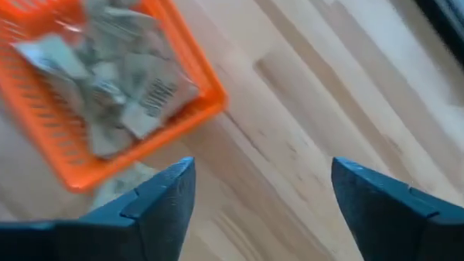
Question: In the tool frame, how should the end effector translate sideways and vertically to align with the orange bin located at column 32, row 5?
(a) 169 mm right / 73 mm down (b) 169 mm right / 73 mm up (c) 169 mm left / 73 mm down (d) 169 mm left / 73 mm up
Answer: (d) 169 mm left / 73 mm up

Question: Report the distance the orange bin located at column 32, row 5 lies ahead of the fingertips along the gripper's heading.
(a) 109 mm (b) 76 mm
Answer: (a) 109 mm

